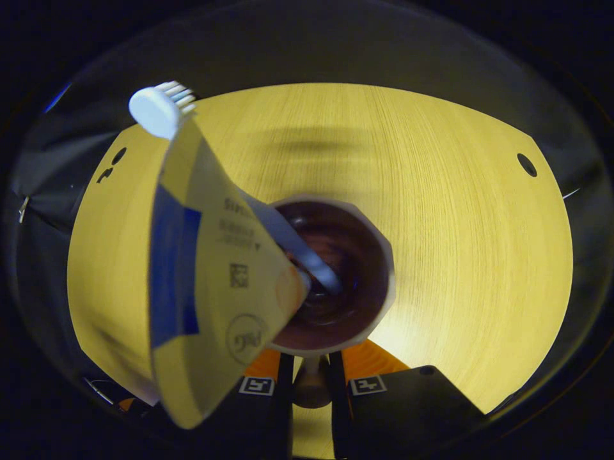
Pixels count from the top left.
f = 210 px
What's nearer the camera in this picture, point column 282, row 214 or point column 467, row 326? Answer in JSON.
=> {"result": "point column 282, row 214"}
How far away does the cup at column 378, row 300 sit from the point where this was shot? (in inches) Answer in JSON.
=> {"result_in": 3.1}
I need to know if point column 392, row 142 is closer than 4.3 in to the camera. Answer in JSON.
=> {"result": false}
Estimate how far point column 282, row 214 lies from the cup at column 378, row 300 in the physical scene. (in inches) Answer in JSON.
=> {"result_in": 2.4}
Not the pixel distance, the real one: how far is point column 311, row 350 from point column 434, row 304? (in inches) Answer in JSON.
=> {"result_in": 5.9}
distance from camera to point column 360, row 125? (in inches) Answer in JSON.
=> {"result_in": 8.9}
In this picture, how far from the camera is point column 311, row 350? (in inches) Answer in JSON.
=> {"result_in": 2.8}
